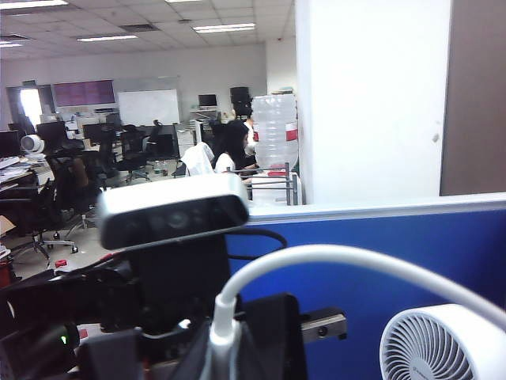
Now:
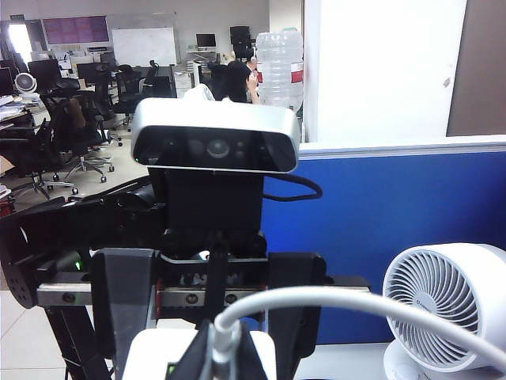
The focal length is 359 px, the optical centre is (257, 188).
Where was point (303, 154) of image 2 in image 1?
[291, 217]
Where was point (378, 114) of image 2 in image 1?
[371, 169]
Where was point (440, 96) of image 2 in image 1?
[430, 151]
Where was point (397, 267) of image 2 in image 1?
[391, 331]
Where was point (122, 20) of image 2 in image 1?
[129, 83]
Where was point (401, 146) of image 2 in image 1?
[385, 208]
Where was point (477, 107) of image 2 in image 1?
[467, 161]
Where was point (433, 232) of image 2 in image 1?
[426, 292]
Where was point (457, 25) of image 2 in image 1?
[440, 86]
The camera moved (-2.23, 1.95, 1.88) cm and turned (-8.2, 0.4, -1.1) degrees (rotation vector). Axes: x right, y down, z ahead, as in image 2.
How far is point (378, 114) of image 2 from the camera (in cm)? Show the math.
Same point in image 1: (371, 169)
Lens distortion: small
Without the rotation = (371, 169) rotated by (8.2, -0.4, 1.1) degrees = (371, 119)
Parallax in x = 371 - 378 = -7 px, too small to triangulate
Depth ~ 163.2 cm
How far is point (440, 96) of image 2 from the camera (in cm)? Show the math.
Same point in image 1: (430, 151)
Lens distortion: small
Without the rotation = (430, 151) rotated by (8.2, -0.4, 1.1) degrees = (432, 102)
Parallax in x = 432 - 440 = -8 px, too small to triangulate
Depth ~ 159.5 cm
